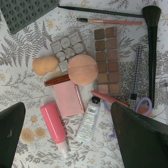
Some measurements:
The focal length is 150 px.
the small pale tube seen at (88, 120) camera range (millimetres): 307
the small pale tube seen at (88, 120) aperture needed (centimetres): 3.0
